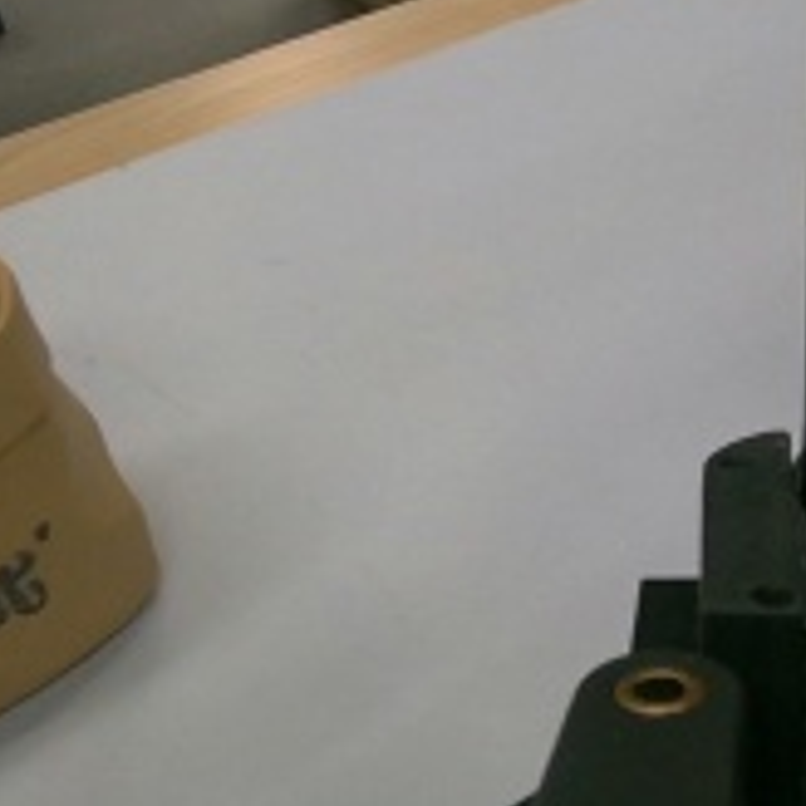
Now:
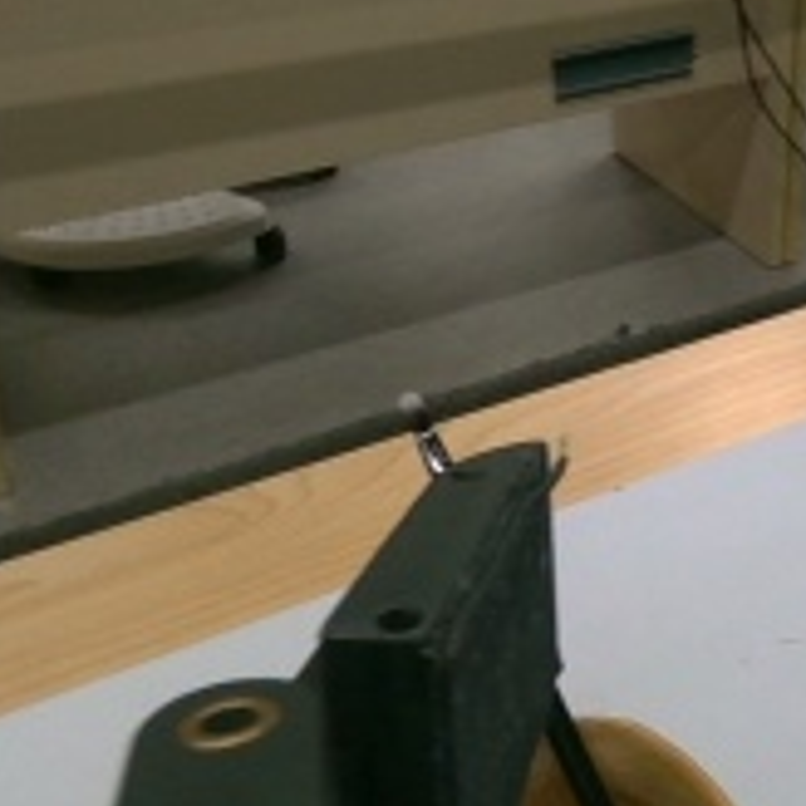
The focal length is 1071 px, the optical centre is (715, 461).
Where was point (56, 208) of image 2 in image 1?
out of view
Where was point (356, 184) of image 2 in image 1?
[27, 41]
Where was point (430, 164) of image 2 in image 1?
[112, 12]
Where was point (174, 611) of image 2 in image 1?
out of view
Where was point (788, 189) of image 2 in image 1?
out of view
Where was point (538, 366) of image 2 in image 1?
hidden
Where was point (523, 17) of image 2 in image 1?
out of view
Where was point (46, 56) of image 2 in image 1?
out of view
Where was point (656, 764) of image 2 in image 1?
out of view
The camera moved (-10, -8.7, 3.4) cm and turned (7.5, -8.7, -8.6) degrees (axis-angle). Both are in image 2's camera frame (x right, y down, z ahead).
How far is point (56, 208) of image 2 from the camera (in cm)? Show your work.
In image 1: out of view, so can't triangulate
Depth ~ 119.4 cm
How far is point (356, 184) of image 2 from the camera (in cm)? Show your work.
In image 1: (27, 41)
Lens distortion: too large to triangulate
Depth ~ 202.2 cm
